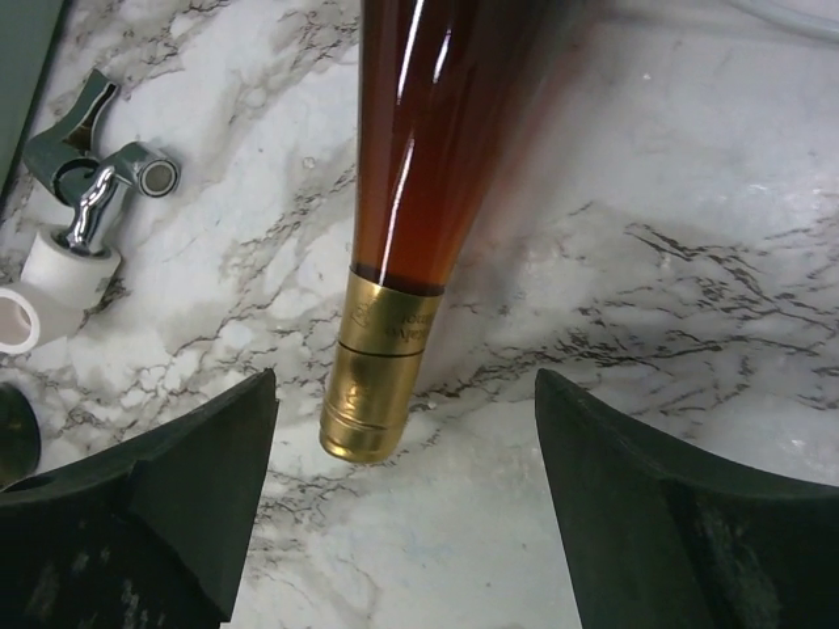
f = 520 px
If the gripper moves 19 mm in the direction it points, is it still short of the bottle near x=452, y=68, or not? yes
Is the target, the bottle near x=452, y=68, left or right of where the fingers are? right
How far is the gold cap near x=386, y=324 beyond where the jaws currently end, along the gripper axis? ~14 mm
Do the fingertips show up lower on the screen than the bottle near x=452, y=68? yes
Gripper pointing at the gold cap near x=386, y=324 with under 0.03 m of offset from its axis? yes
